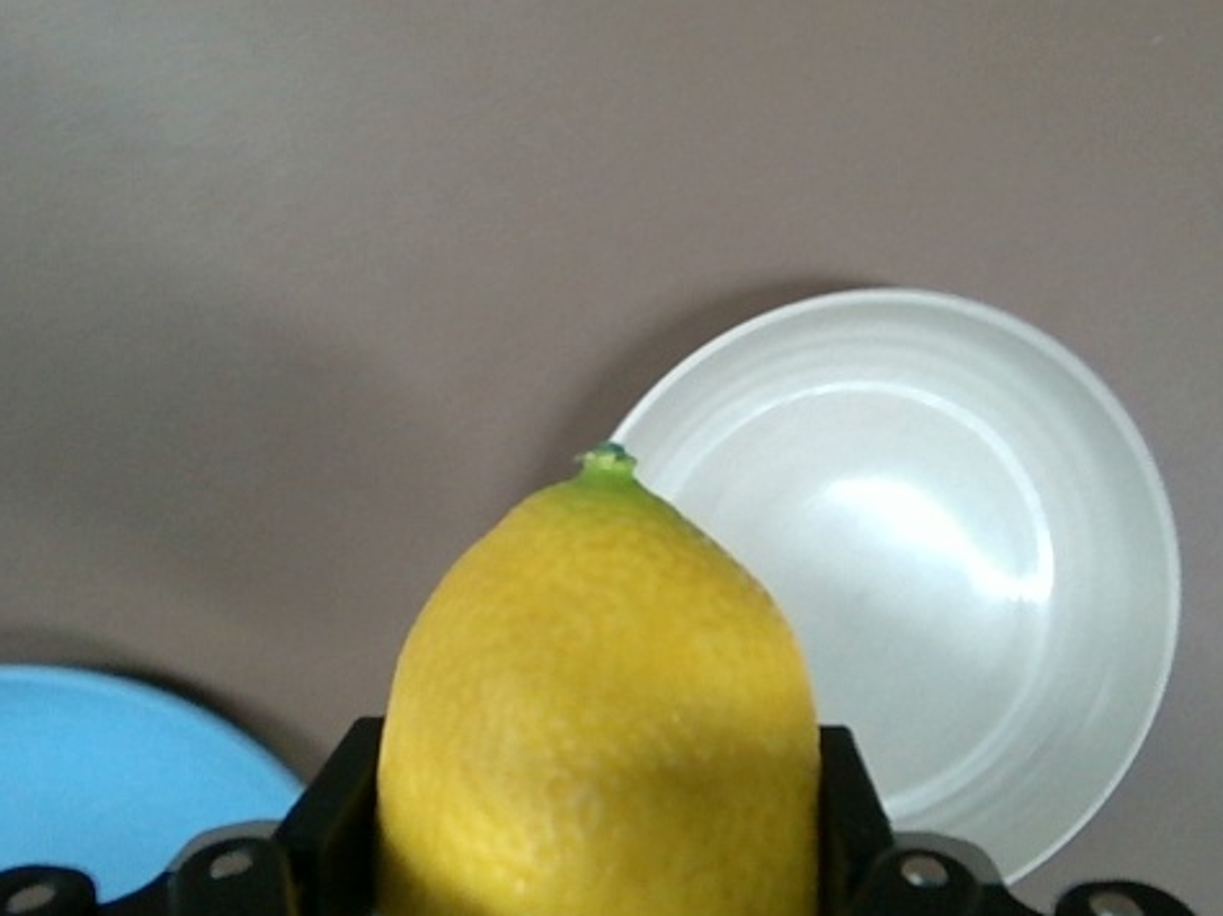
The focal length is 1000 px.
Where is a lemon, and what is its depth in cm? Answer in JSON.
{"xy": [597, 767], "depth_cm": 12.1}
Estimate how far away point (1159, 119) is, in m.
0.329
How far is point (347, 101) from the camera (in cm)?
29.2
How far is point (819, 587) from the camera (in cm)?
31.8
